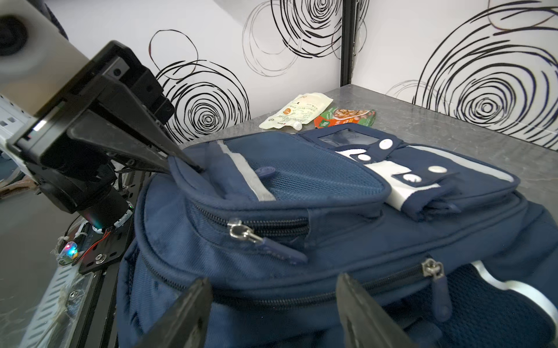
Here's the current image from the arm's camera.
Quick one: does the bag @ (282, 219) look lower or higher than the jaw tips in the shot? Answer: Higher
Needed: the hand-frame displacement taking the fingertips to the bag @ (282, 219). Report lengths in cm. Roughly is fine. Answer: Right 1 cm / up 2 cm / forward 2 cm
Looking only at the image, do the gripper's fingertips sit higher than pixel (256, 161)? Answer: No
